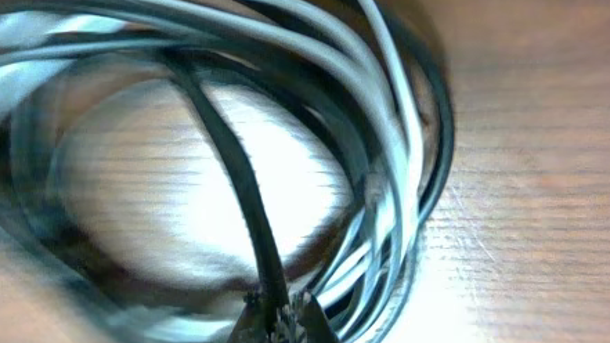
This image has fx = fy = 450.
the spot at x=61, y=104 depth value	5 inches.
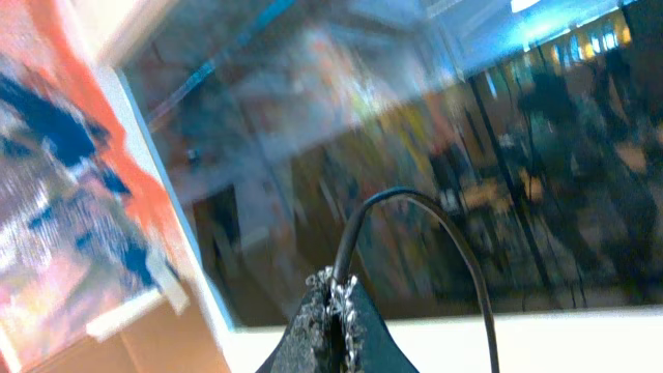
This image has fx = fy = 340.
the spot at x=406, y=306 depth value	29 inches.
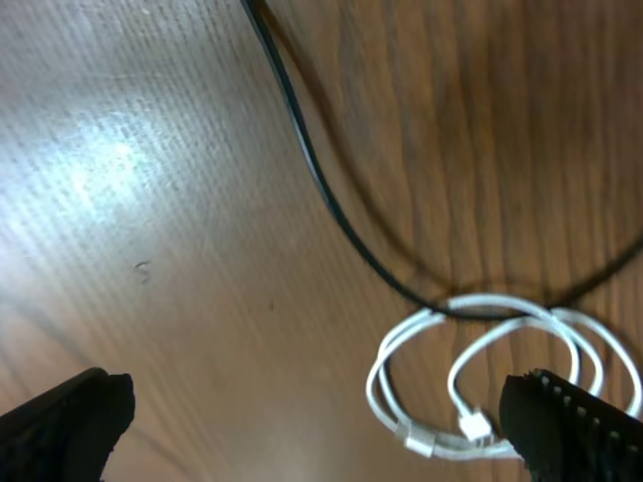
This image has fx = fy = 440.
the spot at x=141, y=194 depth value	8 inches.
